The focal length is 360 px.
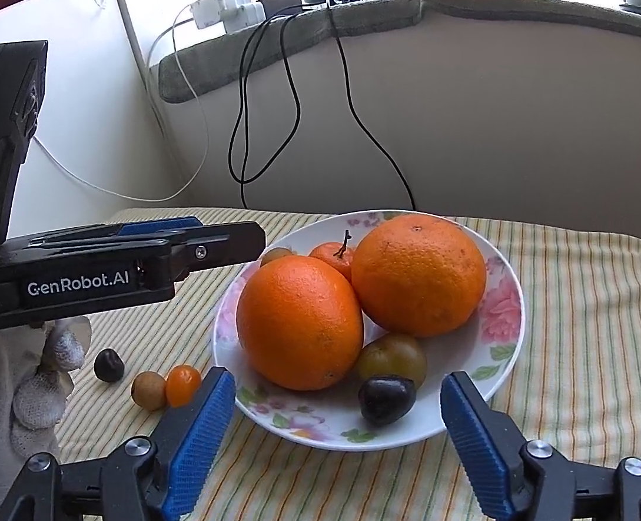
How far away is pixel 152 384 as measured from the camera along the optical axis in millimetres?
198

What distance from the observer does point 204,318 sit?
0.872 ft

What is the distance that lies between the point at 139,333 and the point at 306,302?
0.605ft

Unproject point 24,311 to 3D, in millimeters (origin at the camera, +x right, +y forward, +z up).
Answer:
(-89, 81, -13)

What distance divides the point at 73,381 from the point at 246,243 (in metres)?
0.215

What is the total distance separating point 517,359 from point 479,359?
3.8 centimetres

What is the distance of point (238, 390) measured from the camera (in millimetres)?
170

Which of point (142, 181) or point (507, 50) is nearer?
point (507, 50)

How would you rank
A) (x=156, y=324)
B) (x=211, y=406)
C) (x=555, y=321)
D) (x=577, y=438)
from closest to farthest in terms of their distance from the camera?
1. (x=211, y=406)
2. (x=577, y=438)
3. (x=555, y=321)
4. (x=156, y=324)

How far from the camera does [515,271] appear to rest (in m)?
0.230

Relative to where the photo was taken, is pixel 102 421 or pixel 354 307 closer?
pixel 354 307

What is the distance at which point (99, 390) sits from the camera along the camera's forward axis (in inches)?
8.95

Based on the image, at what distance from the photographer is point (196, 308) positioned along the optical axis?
279 mm

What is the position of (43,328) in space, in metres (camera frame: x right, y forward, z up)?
(-0.111, 0.111, -0.025)

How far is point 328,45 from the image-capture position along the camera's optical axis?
0.369 meters

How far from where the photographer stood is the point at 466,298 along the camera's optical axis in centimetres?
16.3

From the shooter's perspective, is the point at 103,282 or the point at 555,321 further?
the point at 555,321

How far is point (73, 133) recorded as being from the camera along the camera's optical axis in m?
0.426

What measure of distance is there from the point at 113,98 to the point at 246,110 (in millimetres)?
239

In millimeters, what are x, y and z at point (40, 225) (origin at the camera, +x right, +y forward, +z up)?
(-397, 398, 57)

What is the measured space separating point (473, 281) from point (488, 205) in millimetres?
296

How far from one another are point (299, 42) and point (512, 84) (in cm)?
24.8

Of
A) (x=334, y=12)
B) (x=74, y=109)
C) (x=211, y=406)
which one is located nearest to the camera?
(x=211, y=406)
